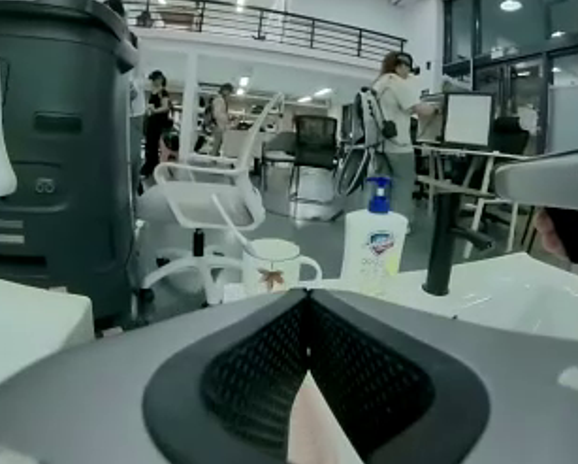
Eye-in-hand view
Give me the range from the camera to the cup at (273, 270).
[1] 0.16 m
[2] 0.35 m
[3] 0.24 m
2

Which is nearer to us in this shot, the surface at (558, 34) or the surface at (499, 193)?
[1] the surface at (558, 34)
[2] the surface at (499, 193)
2

How far is the surface at (275, 42) from where the picture was taken?
[1] 4.87 m
[2] 8.20 m
[3] 23.23 m
[4] 13.80 m
1

